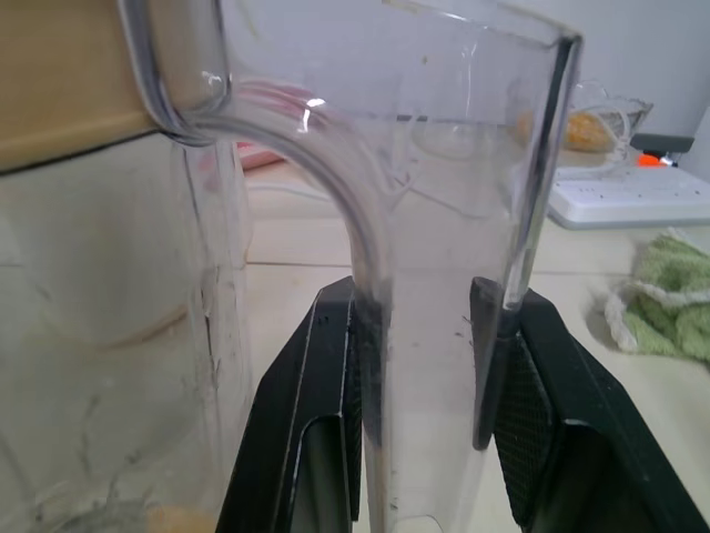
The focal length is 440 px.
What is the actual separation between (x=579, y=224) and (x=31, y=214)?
410mm

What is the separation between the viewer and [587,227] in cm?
39.0

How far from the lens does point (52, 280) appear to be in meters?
0.083

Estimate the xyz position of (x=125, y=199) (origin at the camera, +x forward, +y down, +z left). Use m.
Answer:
(0.088, -0.014, 0.046)

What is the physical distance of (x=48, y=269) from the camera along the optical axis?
81 millimetres

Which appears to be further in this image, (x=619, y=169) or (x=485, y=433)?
(x=619, y=169)

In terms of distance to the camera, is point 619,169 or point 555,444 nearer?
point 555,444

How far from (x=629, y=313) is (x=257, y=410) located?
11.08 inches

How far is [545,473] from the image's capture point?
0.061 m

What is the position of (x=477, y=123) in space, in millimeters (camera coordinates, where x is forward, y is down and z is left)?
(77, -25, -22)

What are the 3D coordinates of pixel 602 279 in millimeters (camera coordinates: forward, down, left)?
(325, 9, -188)

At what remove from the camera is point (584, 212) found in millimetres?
389

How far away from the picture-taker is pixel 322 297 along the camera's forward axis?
0.246ft

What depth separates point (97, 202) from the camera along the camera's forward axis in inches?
3.19

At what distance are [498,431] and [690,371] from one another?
0.258 m

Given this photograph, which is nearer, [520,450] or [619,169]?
[520,450]

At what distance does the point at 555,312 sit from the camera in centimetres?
7.2

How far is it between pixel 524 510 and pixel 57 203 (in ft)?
0.291

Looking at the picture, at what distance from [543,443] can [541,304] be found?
0.075 ft

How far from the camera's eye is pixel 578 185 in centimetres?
41.0

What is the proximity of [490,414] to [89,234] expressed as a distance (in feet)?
0.258
